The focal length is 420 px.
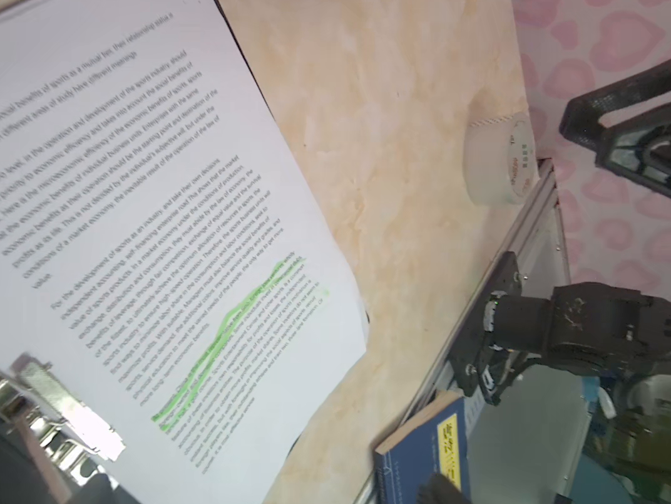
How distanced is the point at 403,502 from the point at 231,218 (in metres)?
0.31

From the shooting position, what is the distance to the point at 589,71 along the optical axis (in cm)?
67.8

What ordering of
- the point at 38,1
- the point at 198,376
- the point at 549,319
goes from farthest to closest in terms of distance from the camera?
the point at 549,319
the point at 198,376
the point at 38,1

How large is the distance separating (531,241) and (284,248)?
0.52 metres

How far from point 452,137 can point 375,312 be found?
220 mm

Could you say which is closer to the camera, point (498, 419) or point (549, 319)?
point (549, 319)

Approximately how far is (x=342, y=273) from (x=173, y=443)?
0.18m

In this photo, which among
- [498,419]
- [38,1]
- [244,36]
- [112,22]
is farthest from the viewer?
[498,419]

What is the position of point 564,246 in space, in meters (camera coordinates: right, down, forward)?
(0.398, -0.009, 0.835)

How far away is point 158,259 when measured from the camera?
22.6cm

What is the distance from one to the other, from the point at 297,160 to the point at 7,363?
0.715ft

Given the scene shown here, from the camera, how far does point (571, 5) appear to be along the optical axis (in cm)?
64.5

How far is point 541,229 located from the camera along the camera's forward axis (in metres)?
0.74

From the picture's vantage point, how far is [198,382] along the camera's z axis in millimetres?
249

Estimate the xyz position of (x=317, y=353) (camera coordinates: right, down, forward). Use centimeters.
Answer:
(-1.7, 7.4, 32.9)

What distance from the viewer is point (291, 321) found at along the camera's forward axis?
30.7 cm

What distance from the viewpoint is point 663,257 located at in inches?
30.22

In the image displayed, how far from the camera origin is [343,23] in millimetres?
350

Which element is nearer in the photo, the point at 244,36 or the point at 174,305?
the point at 174,305

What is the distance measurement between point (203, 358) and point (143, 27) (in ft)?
0.59

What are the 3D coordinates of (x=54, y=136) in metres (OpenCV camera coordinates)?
(-0.135, -0.052, 0.183)

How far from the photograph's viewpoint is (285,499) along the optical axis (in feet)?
1.04

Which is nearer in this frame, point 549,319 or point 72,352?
point 72,352
